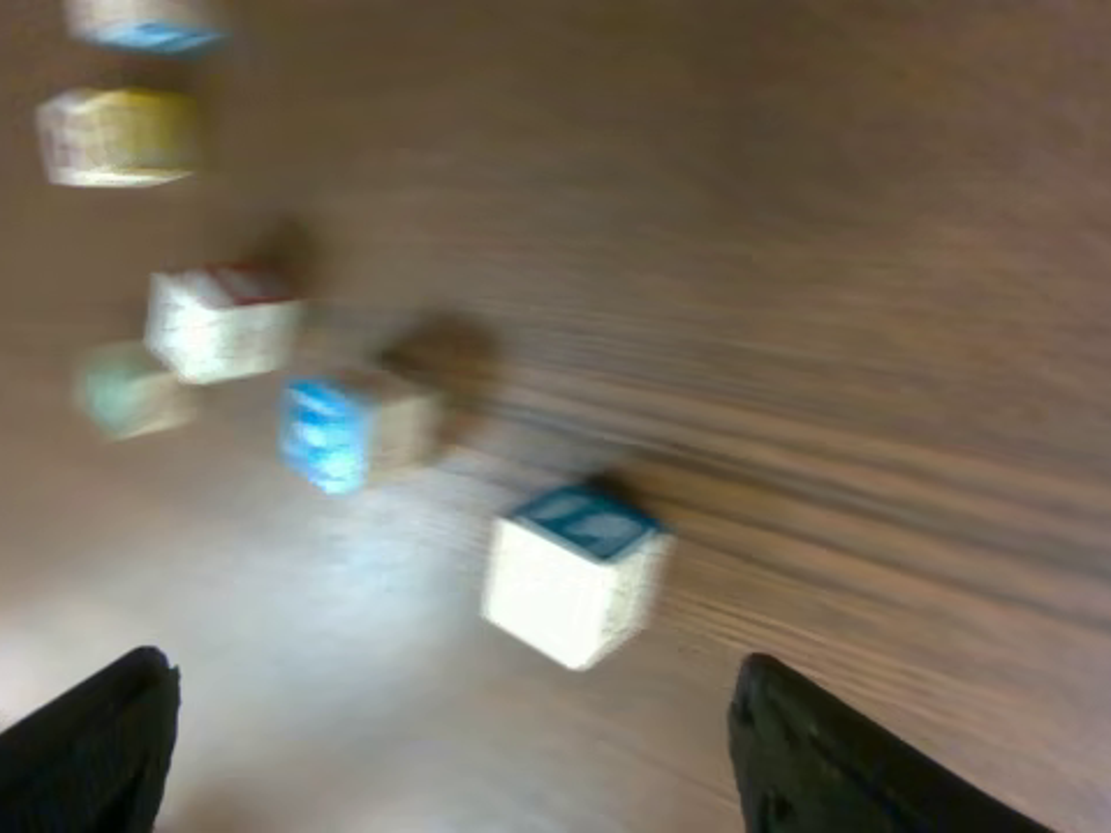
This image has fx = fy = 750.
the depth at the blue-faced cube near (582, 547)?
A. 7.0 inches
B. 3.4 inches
A
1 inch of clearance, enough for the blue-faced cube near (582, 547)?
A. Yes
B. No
B
